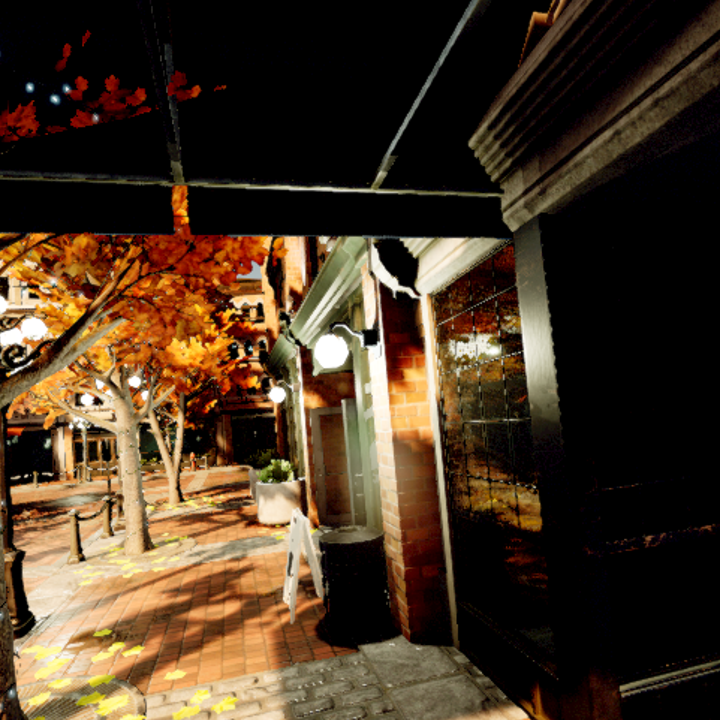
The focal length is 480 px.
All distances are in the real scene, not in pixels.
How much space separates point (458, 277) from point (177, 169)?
2.14 meters

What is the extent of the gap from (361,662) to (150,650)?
81.7 inches

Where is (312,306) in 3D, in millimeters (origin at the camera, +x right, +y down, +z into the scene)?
(-721, -776, 7233)

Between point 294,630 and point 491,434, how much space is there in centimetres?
287

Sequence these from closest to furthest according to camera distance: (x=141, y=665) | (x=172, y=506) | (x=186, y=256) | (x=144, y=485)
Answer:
(x=186, y=256) → (x=141, y=665) → (x=172, y=506) → (x=144, y=485)

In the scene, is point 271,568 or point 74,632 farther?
point 271,568

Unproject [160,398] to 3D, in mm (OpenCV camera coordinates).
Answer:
(-3520, 713, 8338)

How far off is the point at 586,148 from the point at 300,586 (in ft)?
17.7

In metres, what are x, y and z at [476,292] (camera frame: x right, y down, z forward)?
(0.82, -0.46, 3.46)

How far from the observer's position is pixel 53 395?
789 cm

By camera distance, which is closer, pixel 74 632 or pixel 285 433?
pixel 74 632

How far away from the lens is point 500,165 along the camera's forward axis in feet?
9.28

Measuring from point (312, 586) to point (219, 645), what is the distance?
1.64m

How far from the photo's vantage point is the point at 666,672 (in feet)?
8.46

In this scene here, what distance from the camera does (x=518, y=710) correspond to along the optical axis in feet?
9.74

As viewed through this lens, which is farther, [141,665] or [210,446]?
[210,446]

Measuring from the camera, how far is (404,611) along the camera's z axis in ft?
13.4

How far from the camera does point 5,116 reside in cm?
214

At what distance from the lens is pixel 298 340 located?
30.2 feet

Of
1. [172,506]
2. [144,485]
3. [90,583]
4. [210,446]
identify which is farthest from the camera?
[210,446]

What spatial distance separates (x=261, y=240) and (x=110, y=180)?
1332mm

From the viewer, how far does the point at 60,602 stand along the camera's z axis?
5.71 m

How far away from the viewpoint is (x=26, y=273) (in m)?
8.25
